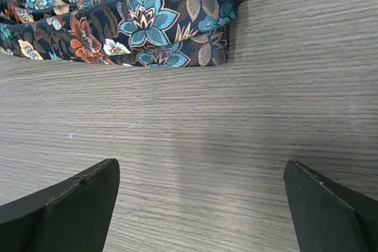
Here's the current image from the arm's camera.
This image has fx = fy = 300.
Looking down the gripper's axis, the fingertips are behind the broad folds @ x=143, y=18 by 63 millimetres.
To be in line with the broad folds @ x=143, y=18, the fingertips should slide 30 millimetres left.
